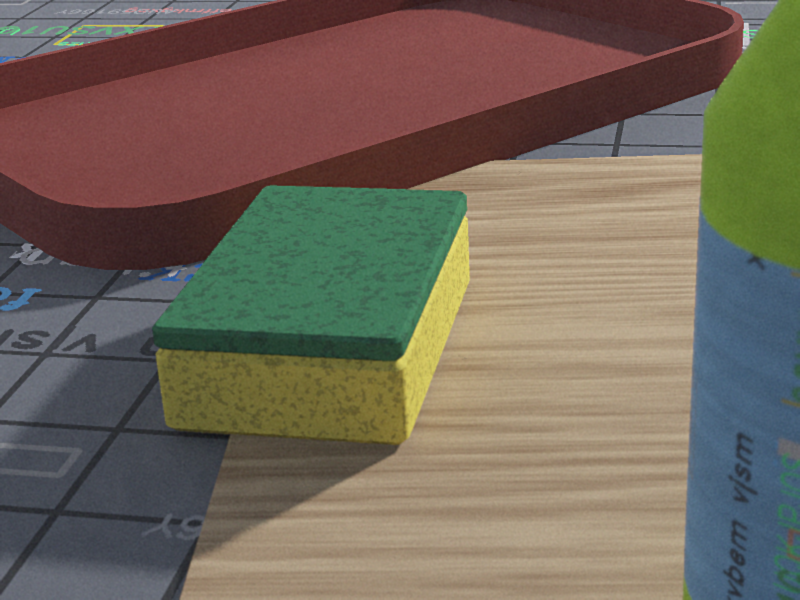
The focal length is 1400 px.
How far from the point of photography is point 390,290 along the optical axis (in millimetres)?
335

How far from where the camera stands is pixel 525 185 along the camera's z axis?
0.47 metres

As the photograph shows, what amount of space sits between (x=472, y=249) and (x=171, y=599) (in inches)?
6.98

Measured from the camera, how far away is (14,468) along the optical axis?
328mm

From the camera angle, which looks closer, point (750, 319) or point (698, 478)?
point (750, 319)

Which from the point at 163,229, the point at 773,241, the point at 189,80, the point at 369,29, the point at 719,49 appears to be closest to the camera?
the point at 773,241

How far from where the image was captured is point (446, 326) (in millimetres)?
367

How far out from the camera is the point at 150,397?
35.5cm

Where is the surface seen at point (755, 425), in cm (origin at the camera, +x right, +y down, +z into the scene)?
(5.5, 1.9, 21.4)

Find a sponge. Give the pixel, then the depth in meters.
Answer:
(317, 316), 0.324 meters

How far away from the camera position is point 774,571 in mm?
221

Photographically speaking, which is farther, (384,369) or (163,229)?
(163,229)

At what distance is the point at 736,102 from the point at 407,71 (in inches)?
15.64

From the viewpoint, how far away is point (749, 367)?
212 mm

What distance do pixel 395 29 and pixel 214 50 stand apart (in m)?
0.09

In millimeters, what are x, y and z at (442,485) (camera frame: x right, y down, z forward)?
(9, 41, 309)

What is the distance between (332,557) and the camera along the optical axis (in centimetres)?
28.7

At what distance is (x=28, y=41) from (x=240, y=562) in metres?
0.46
